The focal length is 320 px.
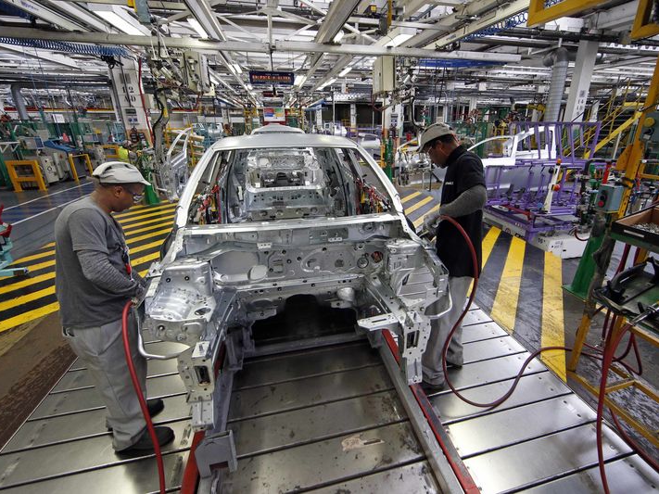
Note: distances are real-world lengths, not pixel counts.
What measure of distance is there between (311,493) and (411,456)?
2.07 ft

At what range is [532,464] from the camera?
1880 millimetres

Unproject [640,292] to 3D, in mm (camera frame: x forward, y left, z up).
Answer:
(1609, -1624, -236)

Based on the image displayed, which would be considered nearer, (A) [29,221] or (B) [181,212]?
(B) [181,212]

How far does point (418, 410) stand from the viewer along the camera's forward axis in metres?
2.10

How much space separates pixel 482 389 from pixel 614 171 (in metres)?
2.17

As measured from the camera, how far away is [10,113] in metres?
20.9

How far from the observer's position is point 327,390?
2451 mm

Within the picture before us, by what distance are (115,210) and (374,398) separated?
2065 mm

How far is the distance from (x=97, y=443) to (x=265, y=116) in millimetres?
11258

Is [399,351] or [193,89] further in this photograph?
[193,89]

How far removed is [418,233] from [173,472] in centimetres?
216

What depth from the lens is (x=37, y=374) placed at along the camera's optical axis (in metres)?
2.79

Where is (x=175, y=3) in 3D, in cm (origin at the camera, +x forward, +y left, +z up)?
(423, 194, 310)

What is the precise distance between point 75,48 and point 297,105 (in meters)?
13.5

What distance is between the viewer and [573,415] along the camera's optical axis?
217 centimetres

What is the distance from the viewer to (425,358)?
8.09 ft

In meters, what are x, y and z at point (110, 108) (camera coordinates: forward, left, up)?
(21.42, 13.89, 8.82)

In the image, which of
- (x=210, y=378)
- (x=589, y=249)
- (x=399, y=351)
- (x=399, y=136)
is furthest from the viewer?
(x=399, y=136)

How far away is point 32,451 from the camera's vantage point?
83.1 inches

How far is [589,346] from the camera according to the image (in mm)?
2654

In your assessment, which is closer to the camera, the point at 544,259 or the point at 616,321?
the point at 616,321

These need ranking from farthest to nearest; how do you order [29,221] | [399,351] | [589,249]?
[29,221], [589,249], [399,351]
